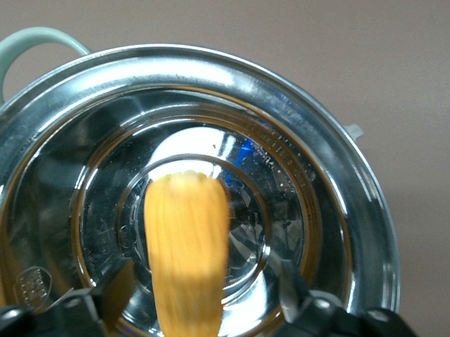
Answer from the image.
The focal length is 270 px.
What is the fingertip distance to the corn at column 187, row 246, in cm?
About 1.8cm from the corn at column 187, row 246.
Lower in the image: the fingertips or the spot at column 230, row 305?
In the image, the spot at column 230, row 305 appears lower than the fingertips.
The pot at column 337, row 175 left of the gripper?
nope
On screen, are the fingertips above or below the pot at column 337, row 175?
In the frame, the fingertips are below the pot at column 337, row 175.
